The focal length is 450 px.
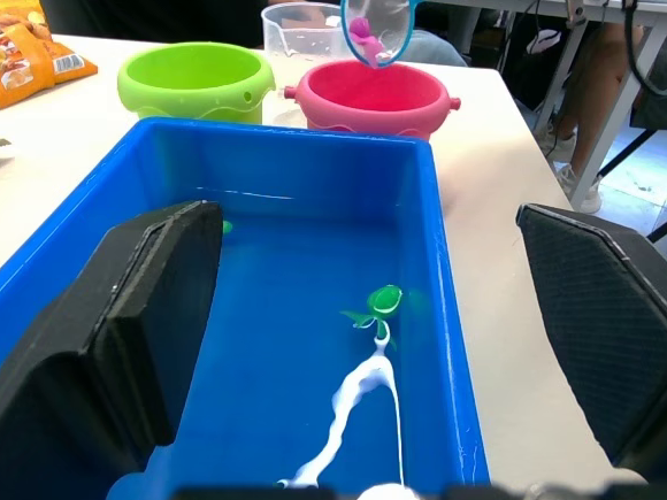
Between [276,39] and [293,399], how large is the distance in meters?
0.324

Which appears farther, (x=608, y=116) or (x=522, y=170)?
(x=608, y=116)

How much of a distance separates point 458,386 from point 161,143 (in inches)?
9.81

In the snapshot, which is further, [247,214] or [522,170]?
[522,170]

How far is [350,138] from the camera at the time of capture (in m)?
0.298

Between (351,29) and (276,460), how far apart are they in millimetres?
295

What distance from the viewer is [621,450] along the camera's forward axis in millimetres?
66

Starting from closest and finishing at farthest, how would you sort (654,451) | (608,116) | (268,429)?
(654,451), (268,429), (608,116)

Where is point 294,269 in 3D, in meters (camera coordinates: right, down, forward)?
(-0.025, 0.012, 0.294)

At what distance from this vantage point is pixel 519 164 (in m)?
0.444

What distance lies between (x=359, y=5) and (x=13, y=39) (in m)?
0.407

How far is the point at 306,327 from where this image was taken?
25.4 cm

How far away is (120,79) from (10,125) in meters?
0.222

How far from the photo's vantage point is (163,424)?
0.226 ft

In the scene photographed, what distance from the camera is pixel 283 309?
264 millimetres

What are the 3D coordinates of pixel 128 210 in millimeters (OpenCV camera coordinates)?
(-128, -25, 284)

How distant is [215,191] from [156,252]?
0.893 feet

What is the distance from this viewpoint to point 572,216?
8.3cm

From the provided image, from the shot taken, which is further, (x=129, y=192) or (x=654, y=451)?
(x=129, y=192)

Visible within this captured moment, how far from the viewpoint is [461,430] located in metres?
0.148

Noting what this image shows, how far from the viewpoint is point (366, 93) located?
0.389 meters

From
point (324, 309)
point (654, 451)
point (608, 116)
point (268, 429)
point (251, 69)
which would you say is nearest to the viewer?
point (654, 451)

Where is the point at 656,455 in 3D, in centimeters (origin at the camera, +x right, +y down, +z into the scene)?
(4.5, 2.9, 6.2)
